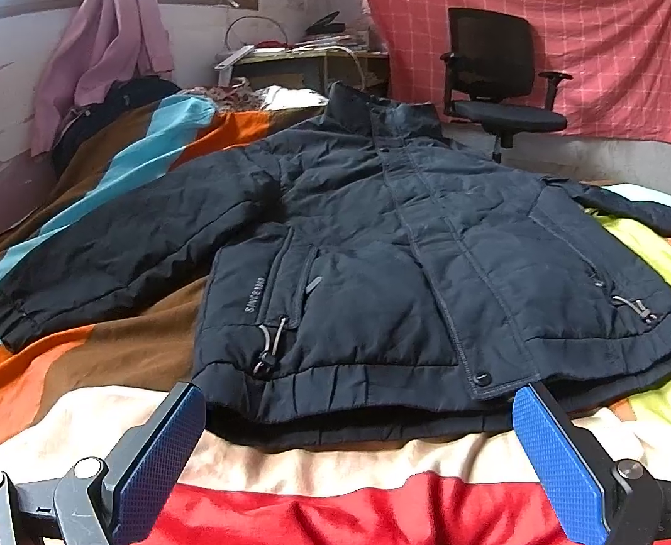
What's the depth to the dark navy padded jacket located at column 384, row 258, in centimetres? 38.8
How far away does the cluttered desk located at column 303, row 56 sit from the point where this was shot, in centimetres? 98.5
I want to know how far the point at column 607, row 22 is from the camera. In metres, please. 1.300
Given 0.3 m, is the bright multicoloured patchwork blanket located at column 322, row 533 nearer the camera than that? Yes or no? Yes
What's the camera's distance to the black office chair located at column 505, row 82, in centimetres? 157.2
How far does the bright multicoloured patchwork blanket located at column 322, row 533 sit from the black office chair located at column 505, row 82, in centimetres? 193.9
